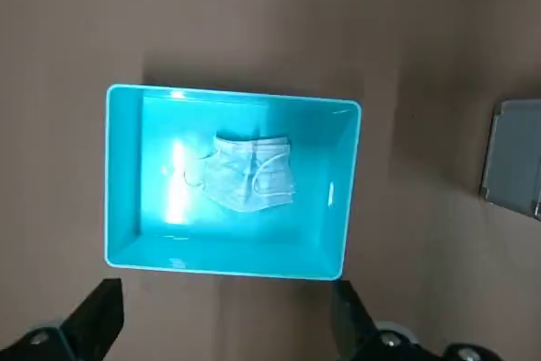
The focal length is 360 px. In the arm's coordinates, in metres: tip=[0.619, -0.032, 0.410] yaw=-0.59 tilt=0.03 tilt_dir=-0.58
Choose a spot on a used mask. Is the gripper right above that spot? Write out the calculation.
Used mask: pixel (247, 174)
Where the gripper would land: (238, 170)
Offset right in the image ≈ 0.014 m
Offset up in the image ≈ -0.006 m
Image right, in the arm's axes = (cos(yaw), sin(yaw)) = (cos(-0.59), sin(-0.59)) = (0.831, -0.556)
Image up, in the arm's axes = (-sin(yaw), cos(yaw)) = (0.556, 0.831)
Move = offset right × image right + offset up × image up = 0.014 × (0.831, -0.556) + (-0.006) × (0.556, 0.831) = (0.008, -0.013) m
Target = tip + move = (0.619, -0.032) + (0.008, -0.013) = (0.627, -0.045) m
Length of the move = √(0.008² + (-0.013)²) = 0.015 m
Lined up (within 0.02 m)? 0.015 < 0.02, so yes
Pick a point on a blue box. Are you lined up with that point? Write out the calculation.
Blue box: pixel (164, 225)
Where the gripper would land: (238, 170)
Offset right in the image ≈ -0.120 m
Offset up in the image ≈ -0.089 m
Image right, in the arm's axes = (cos(yaw), sin(yaw)) = (cos(-0.59), sin(-0.59)) = (0.831, -0.556)
Image up, in the arm's axes = (-sin(yaw), cos(yaw)) = (0.556, 0.831)
Move = offset right × image right + offset up × image up = -0.120 × (0.831, -0.556) + (-0.089) × (0.556, 0.831) = (-0.149, -0.007) m
Target = tip + move = (0.619, -0.032) + (-0.149, -0.007) = (0.470, -0.039) m
Length of the move = √((-0.149)² + (-0.007)²) = 0.149 m
Lined up (within 0.02 m)? 0.149 ≥ 0.02, so no
